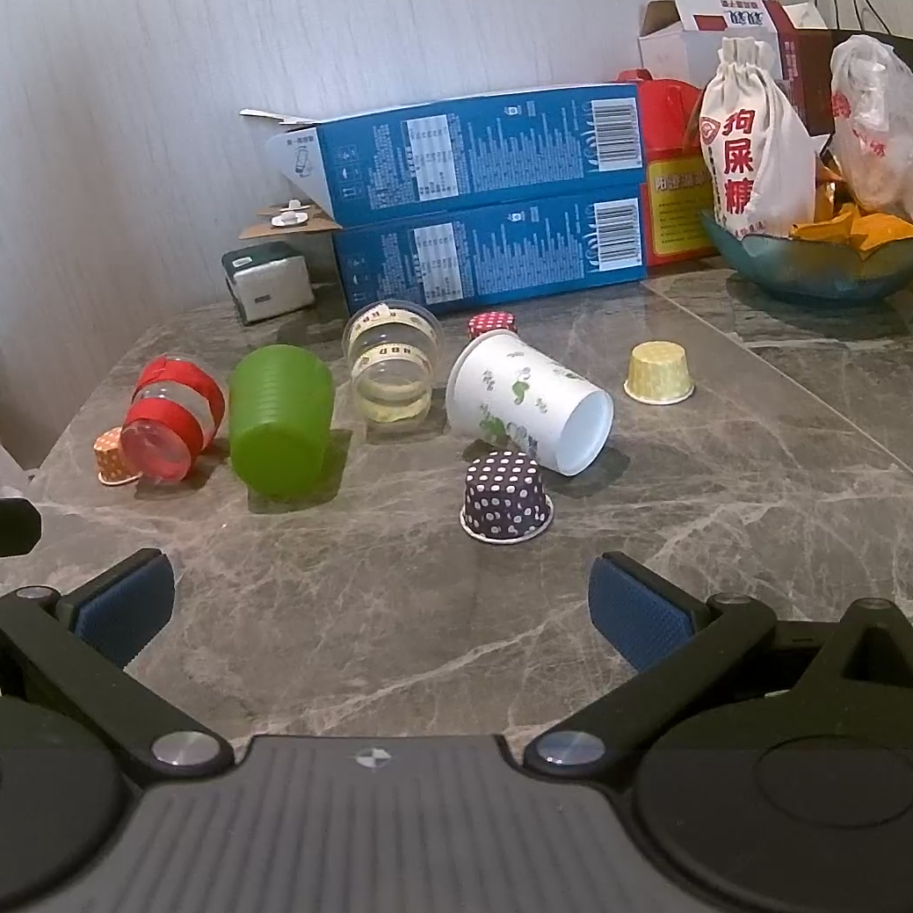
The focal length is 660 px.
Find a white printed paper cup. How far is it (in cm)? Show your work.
Location: (510, 395)
Edges: (452, 369), (609, 431)
Size in the image = sqrt((609 - 452)^2 + (431 - 369)^2) = 169 px
Actual size ≈ 9.6 cm
Distance = focal length * actual size / size in the image = 660 * 9.6 / 169 = 37.5 cm
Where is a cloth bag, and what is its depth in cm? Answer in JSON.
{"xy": [758, 149], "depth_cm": 44.5}
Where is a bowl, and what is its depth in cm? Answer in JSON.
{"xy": [802, 272], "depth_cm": 43.4}
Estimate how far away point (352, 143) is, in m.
0.535
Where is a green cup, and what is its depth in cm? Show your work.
Location: (280, 387)
Edges: (229, 419), (331, 423)
Size in the image = sqrt((331 - 229)^2 + (423 - 419)^2) = 102 px
Actual size ≈ 6.1 cm
Distance = focal length * actual size / size in the image = 660 * 6.1 / 102 = 39.5 cm
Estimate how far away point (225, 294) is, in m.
0.840
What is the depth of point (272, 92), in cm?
73.7
